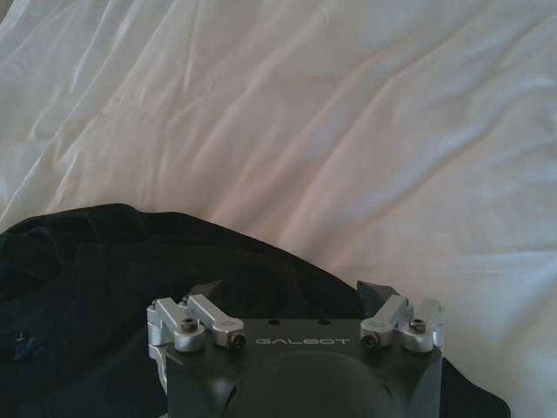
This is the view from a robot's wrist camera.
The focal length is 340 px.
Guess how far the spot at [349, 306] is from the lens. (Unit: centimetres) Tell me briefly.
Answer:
Close to 24.5 cm.
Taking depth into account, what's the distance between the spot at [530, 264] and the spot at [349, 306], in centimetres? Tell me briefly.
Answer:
Roughly 12.7 cm.
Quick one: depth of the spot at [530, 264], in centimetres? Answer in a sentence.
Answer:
The spot at [530, 264] sits about 23.3 cm away.
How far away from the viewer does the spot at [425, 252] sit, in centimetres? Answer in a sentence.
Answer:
It's 25.6 cm away.
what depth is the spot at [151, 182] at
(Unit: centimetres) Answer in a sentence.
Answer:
It's about 35.6 cm away.
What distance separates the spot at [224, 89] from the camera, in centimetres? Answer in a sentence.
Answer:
It's 38.1 cm away.
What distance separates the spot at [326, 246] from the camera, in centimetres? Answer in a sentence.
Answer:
That's 28.1 cm.
